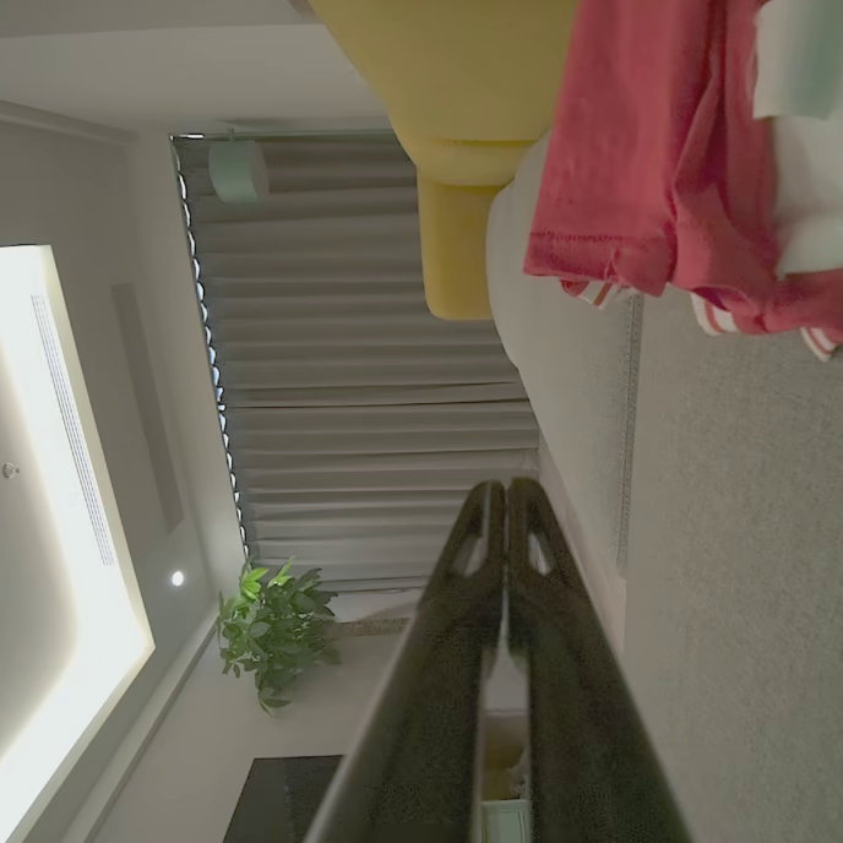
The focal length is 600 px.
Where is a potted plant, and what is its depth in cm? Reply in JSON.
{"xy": [273, 614], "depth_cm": 330.1}
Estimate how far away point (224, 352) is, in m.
3.673
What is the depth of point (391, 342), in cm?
370.5
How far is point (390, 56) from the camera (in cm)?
72.0
